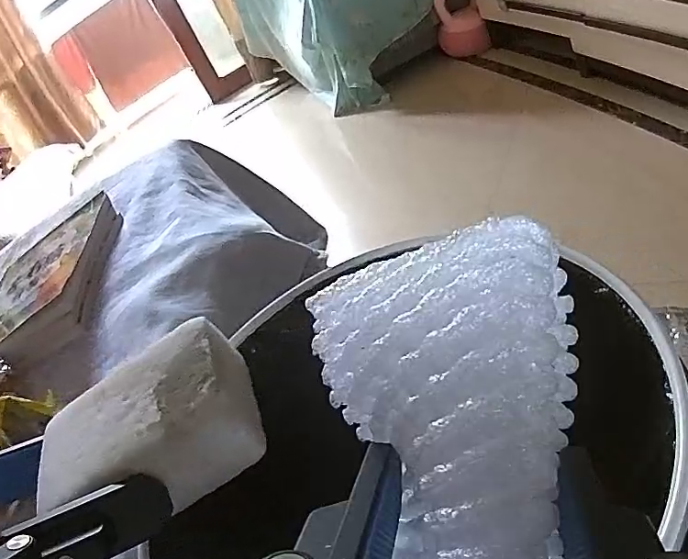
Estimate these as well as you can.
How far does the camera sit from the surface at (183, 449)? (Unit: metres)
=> Approx. 0.146 m.
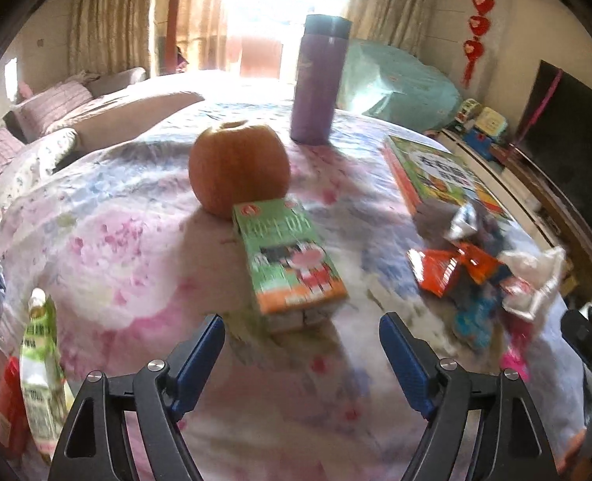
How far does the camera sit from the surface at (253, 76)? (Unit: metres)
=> Approx. 2.837 m.
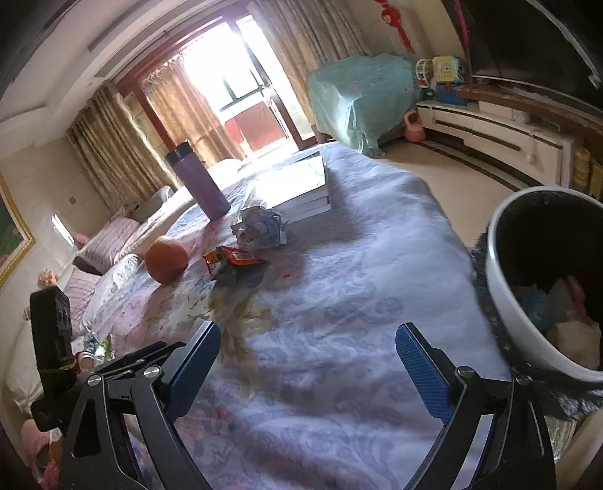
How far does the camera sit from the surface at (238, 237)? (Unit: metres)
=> Approx. 0.306 m.
